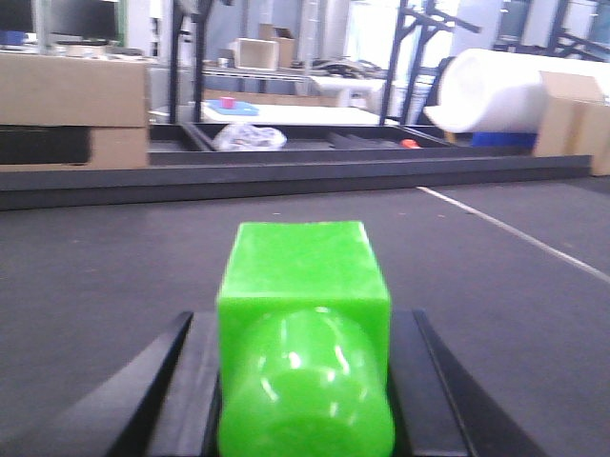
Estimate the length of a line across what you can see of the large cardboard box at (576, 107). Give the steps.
Real span: about 26.3 cm
Opposite edges: (572, 154), (580, 75)
Apparent span = sqrt((580 - 572)^2 + (154 - 75)^2) = 79 px
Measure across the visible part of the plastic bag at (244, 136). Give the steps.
Real span: about 26.1 cm
Opposite edges: (215, 137), (284, 136)
Apparent span = sqrt((284 - 215)^2 + (137 - 136)^2) = 69 px
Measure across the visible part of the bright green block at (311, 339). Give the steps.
Real span: about 3.2 cm
Opposite edges: (220, 341), (387, 338)
Apparent span = sqrt((387 - 220)^2 + (341 - 338)^2) = 167 px
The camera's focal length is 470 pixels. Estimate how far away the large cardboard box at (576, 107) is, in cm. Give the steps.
Depth = focal length * real span / apparent span = 470 * 26.3 / 79 = 156.5 cm
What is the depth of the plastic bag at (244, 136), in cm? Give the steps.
Depth = focal length * real span / apparent span = 470 * 26.1 / 69 = 177.8 cm
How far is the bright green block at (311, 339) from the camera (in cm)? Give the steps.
Depth = focal length * real span / apparent span = 470 * 3.2 / 167 = 9.0 cm
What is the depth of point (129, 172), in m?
0.939
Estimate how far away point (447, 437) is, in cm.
7.4
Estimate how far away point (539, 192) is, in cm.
133.1
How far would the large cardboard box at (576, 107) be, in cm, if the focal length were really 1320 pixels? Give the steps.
Depth = focal length * real span / apparent span = 1320 * 26.3 / 79 = 439.4 cm
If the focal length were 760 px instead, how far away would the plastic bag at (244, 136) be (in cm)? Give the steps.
Depth = focal length * real span / apparent span = 760 * 26.1 / 69 = 287.5 cm
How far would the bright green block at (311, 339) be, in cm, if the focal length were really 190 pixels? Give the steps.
Depth = focal length * real span / apparent span = 190 * 3.2 / 167 = 3.6 cm
